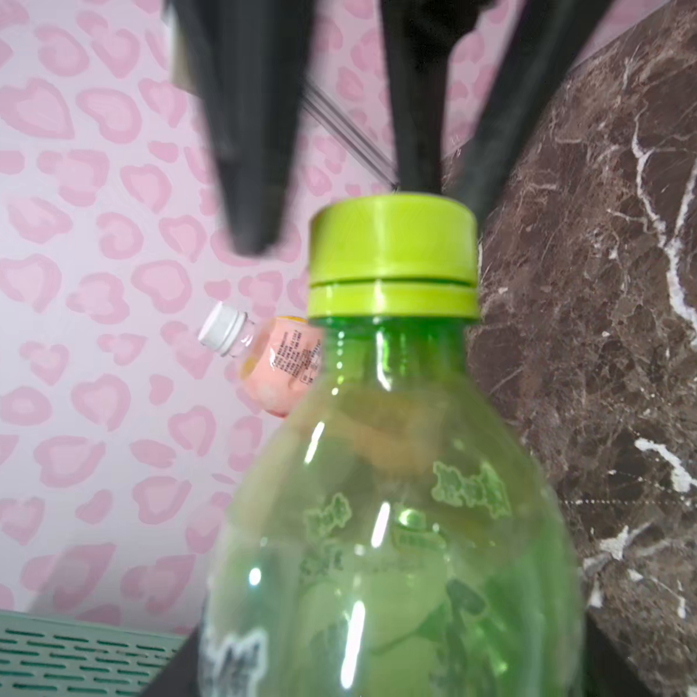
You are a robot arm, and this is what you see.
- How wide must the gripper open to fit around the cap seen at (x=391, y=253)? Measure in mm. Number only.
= 17
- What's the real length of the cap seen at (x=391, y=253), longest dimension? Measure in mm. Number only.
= 27
